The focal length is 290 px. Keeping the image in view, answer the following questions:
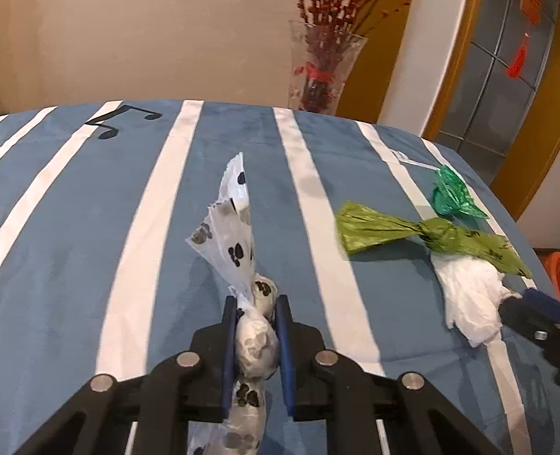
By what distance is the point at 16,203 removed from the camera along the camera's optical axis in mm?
176

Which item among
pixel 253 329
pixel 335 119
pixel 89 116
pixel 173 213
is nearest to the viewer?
pixel 253 329

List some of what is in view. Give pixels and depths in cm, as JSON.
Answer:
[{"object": "white paw-print bag", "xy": [233, 230], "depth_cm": 10.7}]

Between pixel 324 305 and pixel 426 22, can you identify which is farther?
pixel 426 22

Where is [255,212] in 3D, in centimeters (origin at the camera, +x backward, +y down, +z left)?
(-22.3, -1.2, 1.9)

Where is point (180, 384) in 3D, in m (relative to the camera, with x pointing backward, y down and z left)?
(-0.061, 0.040, 0.025)

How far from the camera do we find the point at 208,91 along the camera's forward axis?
2.379ft

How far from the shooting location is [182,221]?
200 millimetres

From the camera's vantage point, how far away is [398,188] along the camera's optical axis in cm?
30.0

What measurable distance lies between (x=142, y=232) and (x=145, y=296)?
5.4cm

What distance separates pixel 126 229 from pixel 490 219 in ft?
1.38

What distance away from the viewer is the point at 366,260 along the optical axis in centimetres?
20.8

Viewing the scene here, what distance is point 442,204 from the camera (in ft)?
0.90

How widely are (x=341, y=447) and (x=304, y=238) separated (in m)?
0.17

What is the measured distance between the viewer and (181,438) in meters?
0.05

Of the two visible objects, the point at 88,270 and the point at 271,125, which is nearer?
the point at 88,270

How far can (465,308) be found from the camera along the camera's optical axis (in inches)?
6.45

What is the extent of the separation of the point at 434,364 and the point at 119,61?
0.90 m
